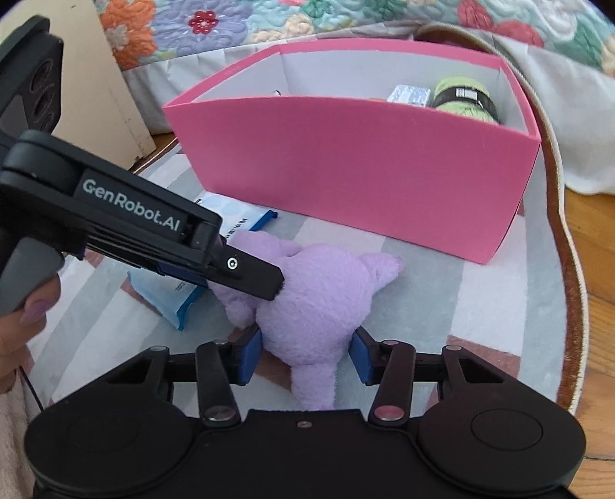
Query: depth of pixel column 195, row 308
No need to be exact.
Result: 20 cm.
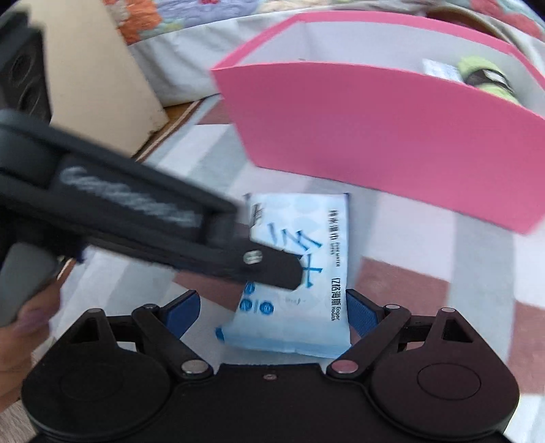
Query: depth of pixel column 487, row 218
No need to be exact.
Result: 16 cm.
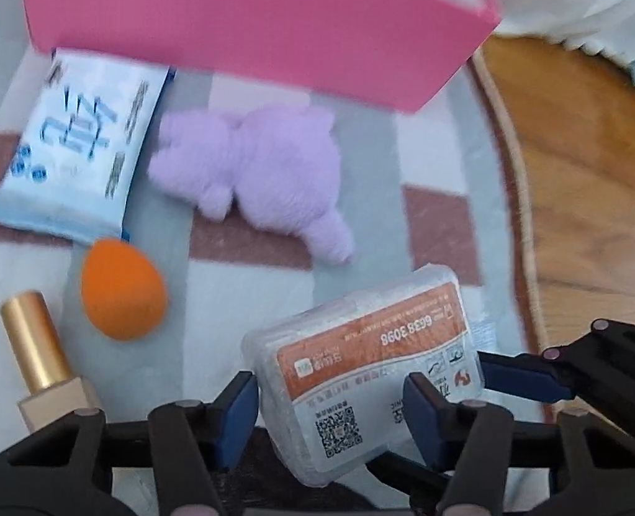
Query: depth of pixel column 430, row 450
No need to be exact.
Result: 11 cm.
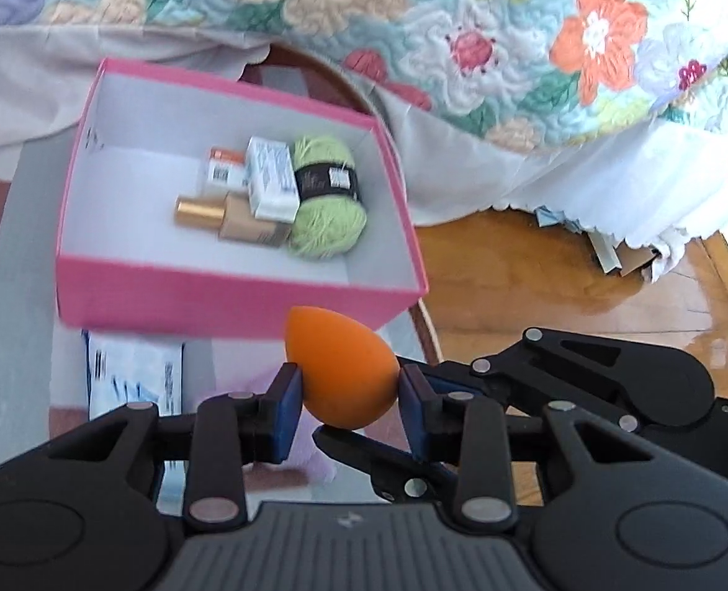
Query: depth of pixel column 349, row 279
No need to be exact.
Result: 49 cm.
